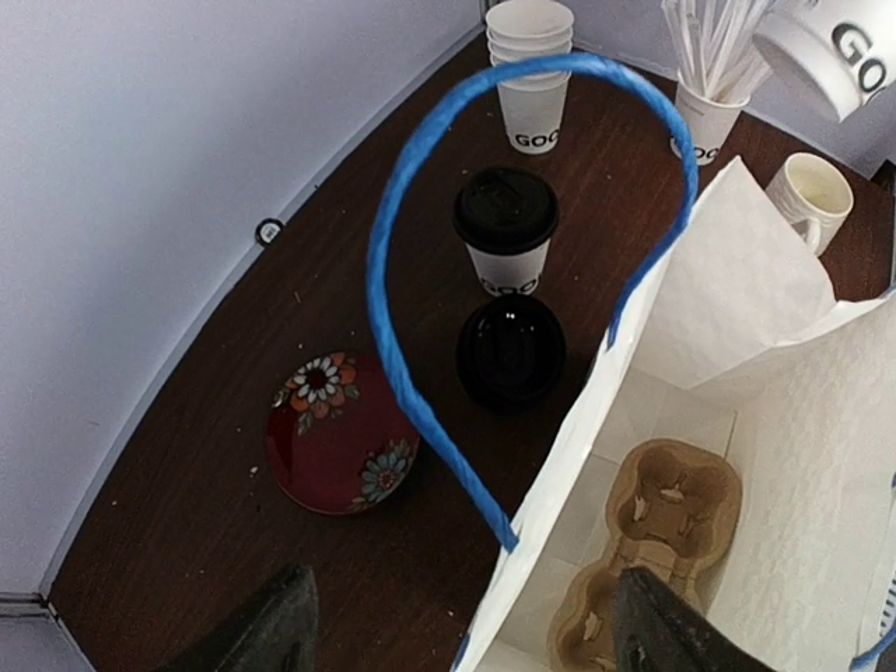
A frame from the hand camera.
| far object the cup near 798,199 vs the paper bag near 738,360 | the cup |
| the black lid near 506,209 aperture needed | 8.3cm |
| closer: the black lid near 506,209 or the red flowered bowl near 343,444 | the black lid |
